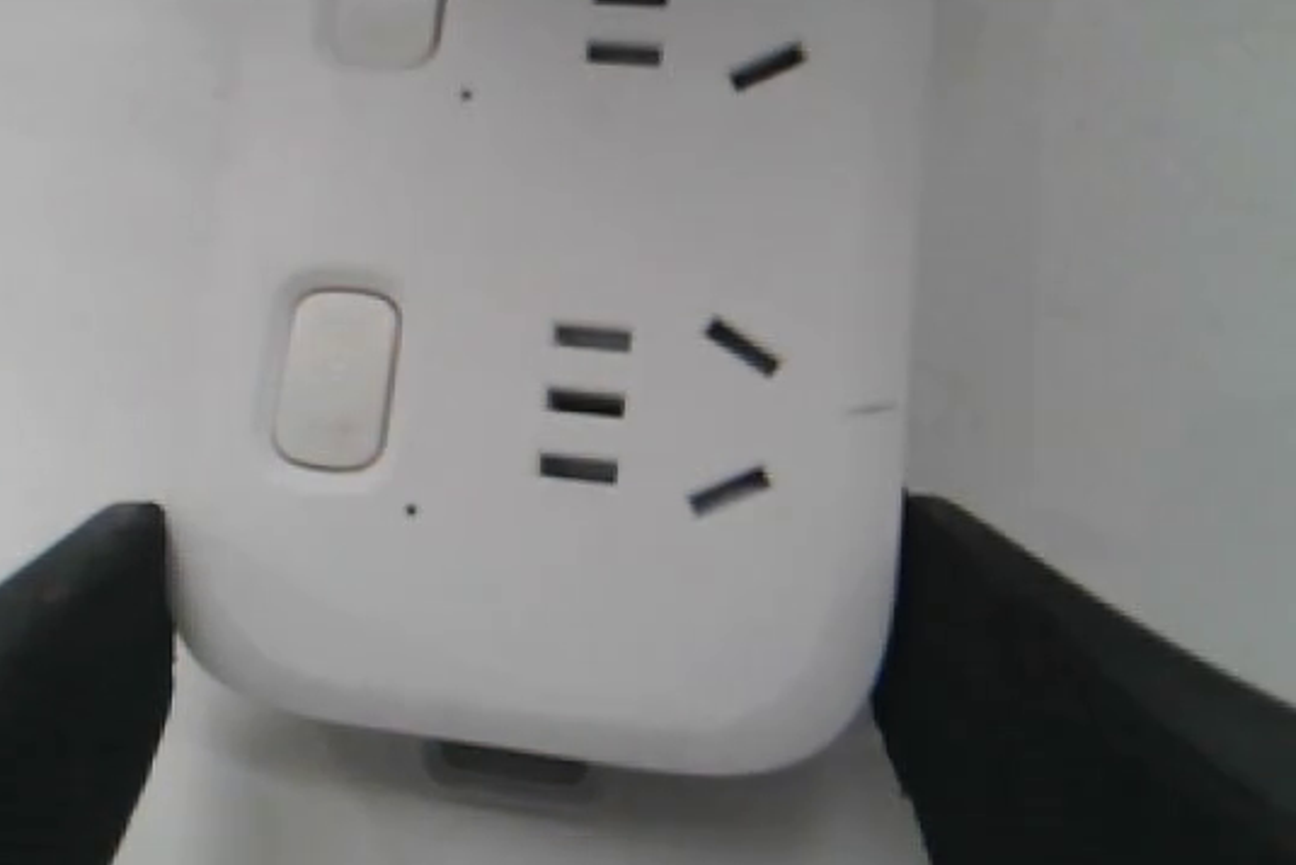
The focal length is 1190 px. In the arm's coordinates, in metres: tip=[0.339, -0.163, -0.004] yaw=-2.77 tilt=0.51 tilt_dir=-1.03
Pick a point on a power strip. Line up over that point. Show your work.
Power strip: pixel (570, 589)
Where the gripper would land: (532, 635)
Offset right in the picture ~ 0.005 m
Offset up in the picture ~ 0.005 m
Picture right, in the arm's axes = (cos(yaw), sin(yaw)) = (cos(-2.77), sin(-2.77)) = (-0.932, -0.363)
Picture up, in the arm's axes = (-sin(yaw), cos(yaw)) = (0.363, -0.932)
Move = offset right * picture right + offset up * picture up = 0.005 * (-0.932, -0.363) + 0.005 * (0.363, -0.932) = (-0.003, -0.006) m
Goal = tip + move = (0.339, -0.163) + (-0.003, -0.006) = (0.336, -0.169) m
Length of the move = sqrt((-0.003)**2 + (-0.006)**2) = 0.007 m
Lined up already (within 0.02 m)? 0.007 < 0.02, so yes
